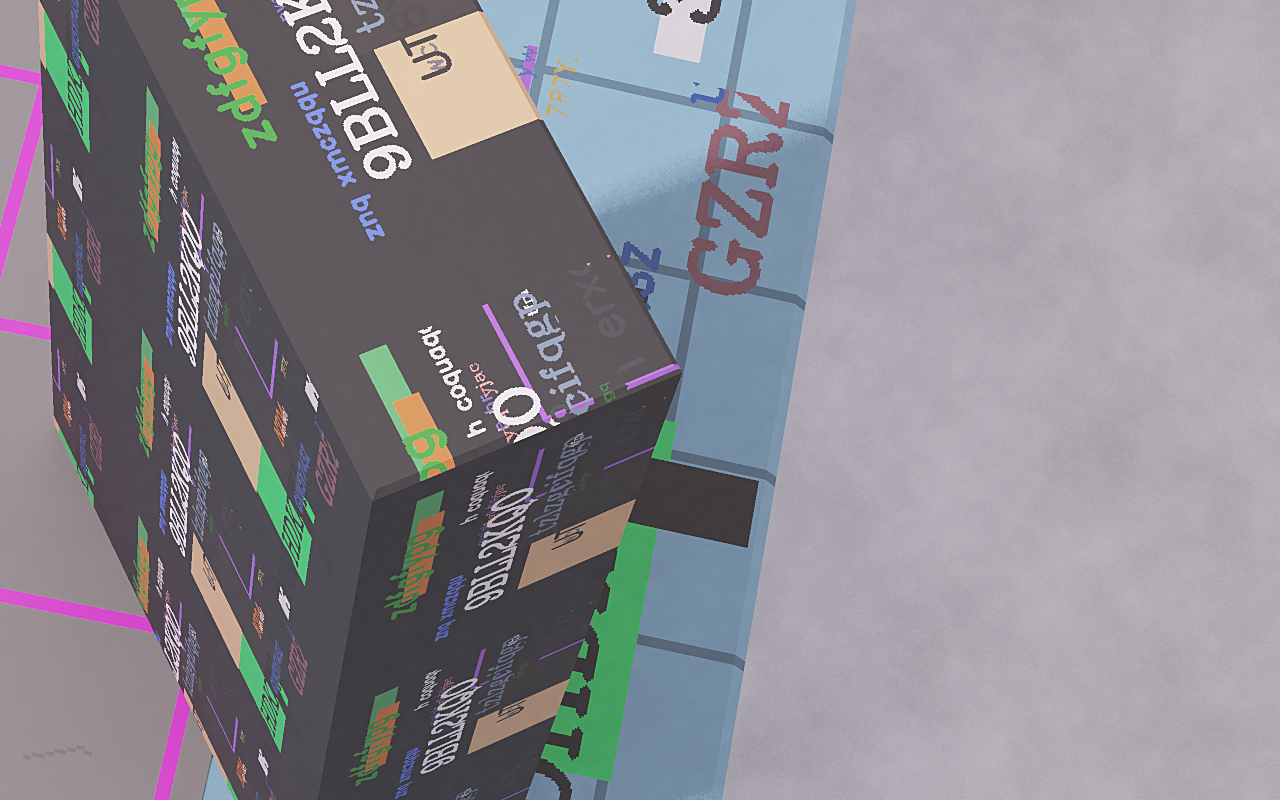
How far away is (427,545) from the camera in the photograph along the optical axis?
37.6 centimetres

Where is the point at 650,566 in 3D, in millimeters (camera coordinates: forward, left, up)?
(537, -2, -27)

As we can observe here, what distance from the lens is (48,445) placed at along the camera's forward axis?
531 millimetres

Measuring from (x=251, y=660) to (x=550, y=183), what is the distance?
0.11 m

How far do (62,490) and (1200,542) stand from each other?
78.1 centimetres

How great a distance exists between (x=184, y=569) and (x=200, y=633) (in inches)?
0.49

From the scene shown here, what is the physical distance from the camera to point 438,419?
35.8 centimetres

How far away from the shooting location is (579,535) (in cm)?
40.0

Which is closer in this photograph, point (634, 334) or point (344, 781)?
point (634, 334)

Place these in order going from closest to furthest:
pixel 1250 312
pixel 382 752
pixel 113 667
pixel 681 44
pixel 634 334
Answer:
1. pixel 634 334
2. pixel 382 752
3. pixel 113 667
4. pixel 681 44
5. pixel 1250 312

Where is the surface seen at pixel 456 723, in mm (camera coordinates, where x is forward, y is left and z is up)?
(447, 24, -43)

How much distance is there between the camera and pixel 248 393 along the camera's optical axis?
1.279ft

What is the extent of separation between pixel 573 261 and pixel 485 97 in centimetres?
2.2

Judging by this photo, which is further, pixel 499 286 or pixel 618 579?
pixel 618 579

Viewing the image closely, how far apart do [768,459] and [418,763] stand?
0.11 m

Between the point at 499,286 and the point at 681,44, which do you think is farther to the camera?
the point at 681,44

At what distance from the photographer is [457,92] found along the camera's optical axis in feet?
1.23

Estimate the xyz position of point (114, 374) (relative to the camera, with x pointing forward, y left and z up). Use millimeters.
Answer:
(465, 73, 4)

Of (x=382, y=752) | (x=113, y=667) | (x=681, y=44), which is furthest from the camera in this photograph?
(x=681, y=44)

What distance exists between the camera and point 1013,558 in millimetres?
1235

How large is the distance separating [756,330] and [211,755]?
0.380 feet

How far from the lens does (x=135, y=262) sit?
42.1 centimetres

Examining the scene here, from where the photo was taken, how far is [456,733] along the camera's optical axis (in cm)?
45.2
